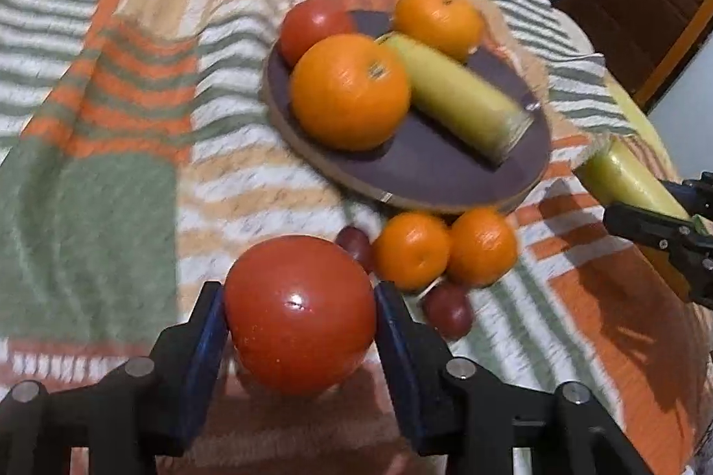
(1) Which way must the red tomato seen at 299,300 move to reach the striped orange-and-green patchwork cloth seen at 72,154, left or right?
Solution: left
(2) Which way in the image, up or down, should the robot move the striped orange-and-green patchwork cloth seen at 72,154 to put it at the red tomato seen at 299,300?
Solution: down
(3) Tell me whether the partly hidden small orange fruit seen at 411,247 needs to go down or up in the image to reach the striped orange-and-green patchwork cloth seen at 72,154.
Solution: up
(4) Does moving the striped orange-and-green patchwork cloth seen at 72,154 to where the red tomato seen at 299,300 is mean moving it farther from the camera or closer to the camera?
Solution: closer
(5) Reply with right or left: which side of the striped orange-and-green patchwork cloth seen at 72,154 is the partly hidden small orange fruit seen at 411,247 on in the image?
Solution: right
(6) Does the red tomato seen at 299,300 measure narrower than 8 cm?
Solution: yes
